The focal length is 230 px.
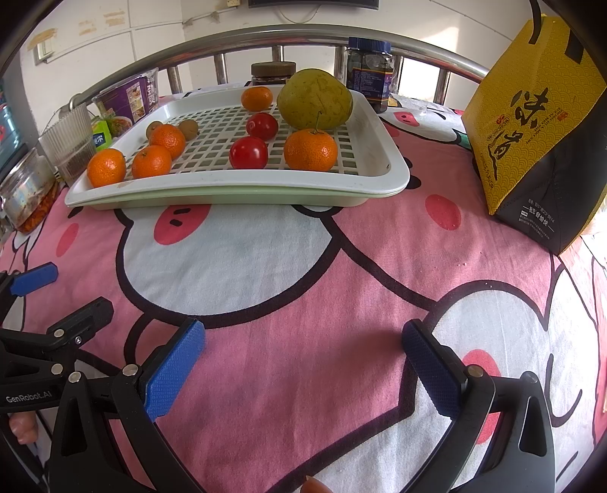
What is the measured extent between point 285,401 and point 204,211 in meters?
0.139

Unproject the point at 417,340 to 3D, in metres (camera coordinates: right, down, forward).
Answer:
(0.051, 0.039, 0.090)

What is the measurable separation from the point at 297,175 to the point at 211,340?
0.100 metres

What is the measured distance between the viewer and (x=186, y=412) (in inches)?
3.28

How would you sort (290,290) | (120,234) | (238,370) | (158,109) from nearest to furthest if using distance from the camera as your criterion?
(238,370) < (290,290) < (120,234) < (158,109)

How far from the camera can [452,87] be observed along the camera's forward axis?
1042 mm

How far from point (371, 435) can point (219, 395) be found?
7.4 cm

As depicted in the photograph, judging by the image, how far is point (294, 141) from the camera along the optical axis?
0.489 feet

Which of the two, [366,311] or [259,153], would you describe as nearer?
[366,311]

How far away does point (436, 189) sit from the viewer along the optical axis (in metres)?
0.182

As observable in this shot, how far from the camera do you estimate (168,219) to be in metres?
0.158

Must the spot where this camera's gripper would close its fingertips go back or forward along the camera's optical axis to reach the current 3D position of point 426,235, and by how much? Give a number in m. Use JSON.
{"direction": "forward", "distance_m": 0.019}

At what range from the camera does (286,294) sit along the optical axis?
0.124 meters

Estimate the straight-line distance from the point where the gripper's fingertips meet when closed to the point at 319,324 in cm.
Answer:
1.7

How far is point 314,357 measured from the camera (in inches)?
4.08

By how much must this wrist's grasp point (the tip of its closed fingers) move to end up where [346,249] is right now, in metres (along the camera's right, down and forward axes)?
(0.026, -0.039, 0.013)

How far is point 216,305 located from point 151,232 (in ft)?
0.289

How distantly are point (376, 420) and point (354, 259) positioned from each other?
0.091 m

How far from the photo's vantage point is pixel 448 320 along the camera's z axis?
0.111m

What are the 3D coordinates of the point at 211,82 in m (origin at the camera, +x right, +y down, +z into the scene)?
(-0.629, -1.190, 1.203)

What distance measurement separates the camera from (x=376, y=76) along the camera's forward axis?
24.3cm

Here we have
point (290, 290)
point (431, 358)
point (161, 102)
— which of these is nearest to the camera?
point (431, 358)

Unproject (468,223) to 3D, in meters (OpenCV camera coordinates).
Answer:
(0.138, -0.025, 0.157)

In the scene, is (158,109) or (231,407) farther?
(158,109)

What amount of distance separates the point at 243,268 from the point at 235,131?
172 mm

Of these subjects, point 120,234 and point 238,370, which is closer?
point 238,370

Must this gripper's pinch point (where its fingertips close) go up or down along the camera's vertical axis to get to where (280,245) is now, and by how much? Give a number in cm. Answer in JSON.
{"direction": "up", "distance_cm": 4.2}
